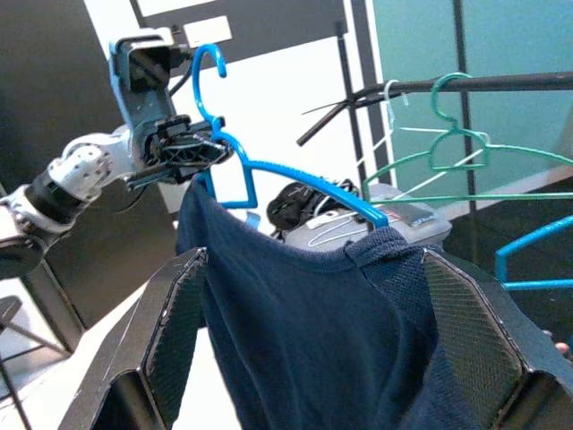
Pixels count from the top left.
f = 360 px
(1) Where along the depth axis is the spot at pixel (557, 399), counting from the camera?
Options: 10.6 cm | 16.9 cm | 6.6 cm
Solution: 6.6 cm
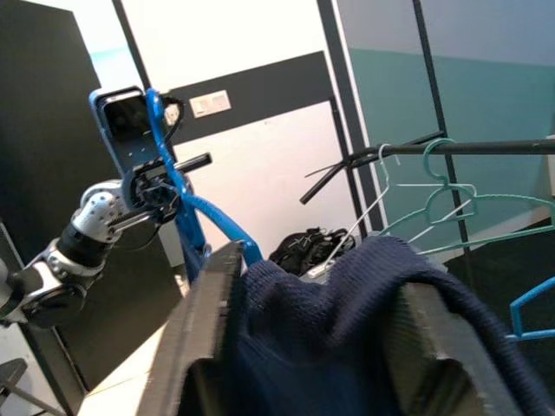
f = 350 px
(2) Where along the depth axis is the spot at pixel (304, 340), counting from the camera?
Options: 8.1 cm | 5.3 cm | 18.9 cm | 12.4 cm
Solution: 8.1 cm
